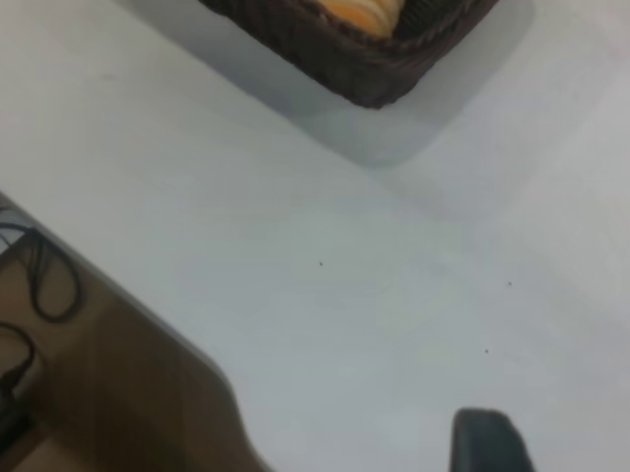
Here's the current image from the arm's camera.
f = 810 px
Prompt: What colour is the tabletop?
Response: The tabletop is white.

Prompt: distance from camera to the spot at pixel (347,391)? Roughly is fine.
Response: 43 cm

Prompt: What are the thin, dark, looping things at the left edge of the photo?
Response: They look like black cables.

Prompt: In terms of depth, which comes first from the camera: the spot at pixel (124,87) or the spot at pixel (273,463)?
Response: the spot at pixel (273,463)

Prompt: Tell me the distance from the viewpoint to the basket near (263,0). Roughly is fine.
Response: 45 cm

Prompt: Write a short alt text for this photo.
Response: A mostly bare table seen from above, with a basket partly in view at the top and cables on the floor beside it.

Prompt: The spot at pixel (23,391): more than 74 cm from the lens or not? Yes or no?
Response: yes

